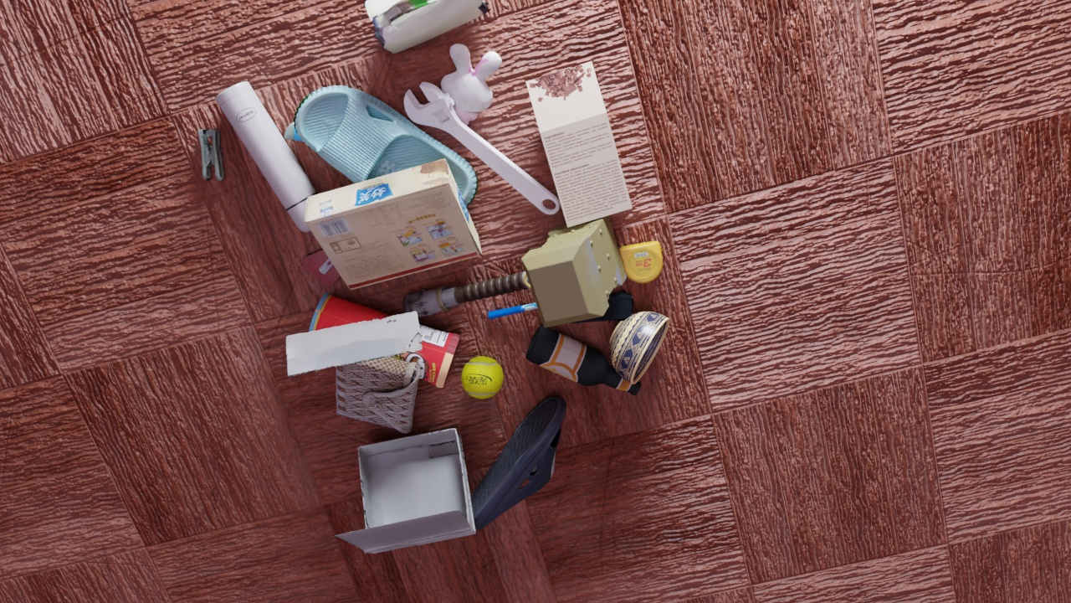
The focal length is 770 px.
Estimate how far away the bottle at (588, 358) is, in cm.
118.6
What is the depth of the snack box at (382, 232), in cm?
109.7
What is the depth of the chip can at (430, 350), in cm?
116.9
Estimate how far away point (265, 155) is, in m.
1.085
